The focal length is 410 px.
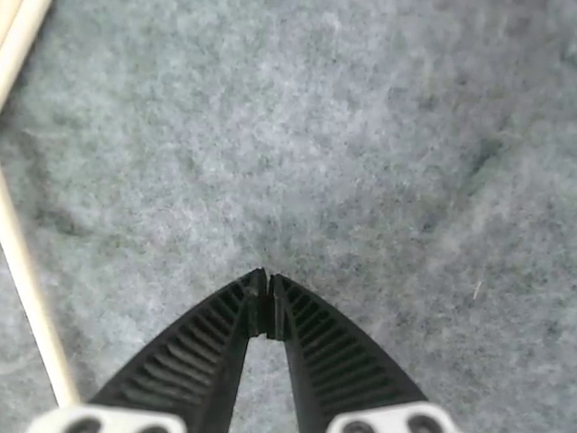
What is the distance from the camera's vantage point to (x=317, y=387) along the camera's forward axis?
82 millimetres

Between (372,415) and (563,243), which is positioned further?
(563,243)

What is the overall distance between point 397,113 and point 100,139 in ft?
0.287

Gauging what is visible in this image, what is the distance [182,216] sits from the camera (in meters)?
0.126

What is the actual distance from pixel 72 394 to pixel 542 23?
0.579 feet

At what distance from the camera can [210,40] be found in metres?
0.120

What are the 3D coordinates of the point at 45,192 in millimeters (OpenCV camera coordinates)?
(-72, -7, 126)

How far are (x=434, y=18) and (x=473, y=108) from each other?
0.091 ft

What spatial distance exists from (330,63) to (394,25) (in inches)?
0.83

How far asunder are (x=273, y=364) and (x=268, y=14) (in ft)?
0.341

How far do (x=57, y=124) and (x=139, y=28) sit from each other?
3.7 centimetres

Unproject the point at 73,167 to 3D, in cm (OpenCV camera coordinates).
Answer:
(-6.3, -1.5, 12.5)

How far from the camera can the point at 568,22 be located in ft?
0.385

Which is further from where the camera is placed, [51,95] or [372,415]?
[51,95]

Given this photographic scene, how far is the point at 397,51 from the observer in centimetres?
12.0

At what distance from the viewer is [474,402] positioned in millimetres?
128

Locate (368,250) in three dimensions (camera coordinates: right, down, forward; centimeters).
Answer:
(2.4, 1.0, 12.5)

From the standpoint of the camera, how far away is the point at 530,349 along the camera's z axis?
127 millimetres

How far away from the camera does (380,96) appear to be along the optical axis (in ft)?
0.397

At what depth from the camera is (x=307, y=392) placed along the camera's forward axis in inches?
3.21

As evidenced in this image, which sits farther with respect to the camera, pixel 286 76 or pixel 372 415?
pixel 286 76
